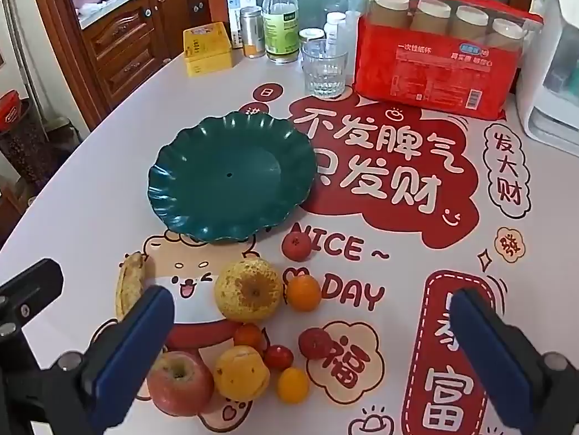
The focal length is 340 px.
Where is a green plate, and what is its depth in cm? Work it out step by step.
Pixel: (231, 175)
Edge pixels: (154, 210), (309, 141)
Apparent span = sqrt((309 - 154)**2 + (210 - 141)**2) = 170 px
Real span ~ 24.1 cm
Depth = focal length * real span / apparent span = 340 * 24.1 / 170 = 48.2 cm
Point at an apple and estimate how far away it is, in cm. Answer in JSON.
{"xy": [178, 381], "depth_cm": 25.4}
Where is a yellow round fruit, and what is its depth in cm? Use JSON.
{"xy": [241, 374], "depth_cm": 26.8}
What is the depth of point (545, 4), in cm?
42.4
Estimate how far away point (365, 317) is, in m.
0.352
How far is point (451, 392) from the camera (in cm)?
29.0
